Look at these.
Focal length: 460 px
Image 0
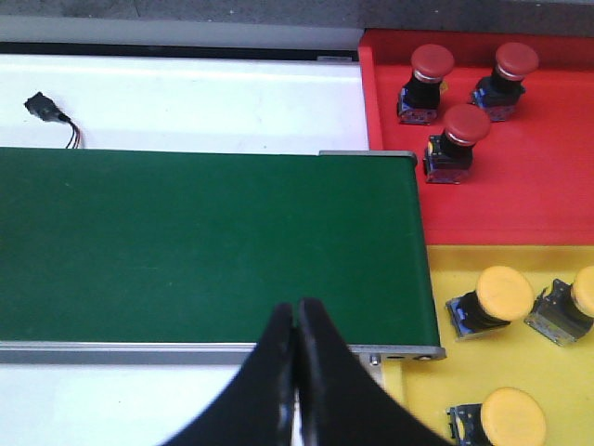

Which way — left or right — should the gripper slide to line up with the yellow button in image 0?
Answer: right
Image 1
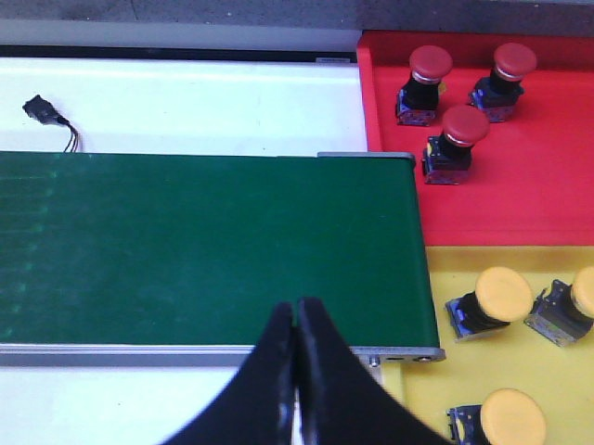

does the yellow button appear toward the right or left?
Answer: right
